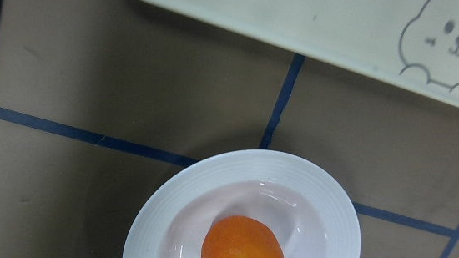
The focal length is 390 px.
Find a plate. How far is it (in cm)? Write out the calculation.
Pixel: (274, 187)
Edge pixels: (124, 249), (359, 249)
Size in the image = 359 - 124 = 235 px
Physical size ≈ 22.0 cm
Depth = focal length * physical size / size in the image = 390 * 22.0 / 235 = 36.5 cm
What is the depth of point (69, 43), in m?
0.305
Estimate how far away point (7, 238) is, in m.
0.351
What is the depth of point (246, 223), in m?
0.331
